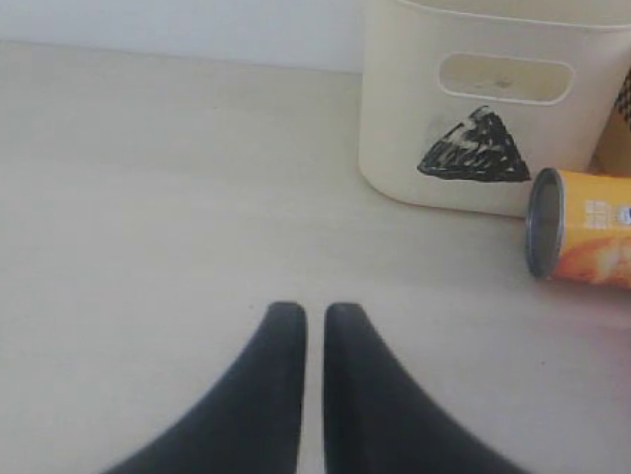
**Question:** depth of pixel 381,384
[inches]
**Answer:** about 3 in

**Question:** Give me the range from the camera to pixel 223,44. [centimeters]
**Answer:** about 68 cm

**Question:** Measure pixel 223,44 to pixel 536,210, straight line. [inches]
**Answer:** about 14 in

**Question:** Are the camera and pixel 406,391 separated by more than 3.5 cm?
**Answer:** yes

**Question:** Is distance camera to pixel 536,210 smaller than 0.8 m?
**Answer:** yes

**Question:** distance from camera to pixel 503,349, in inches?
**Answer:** about 15 in

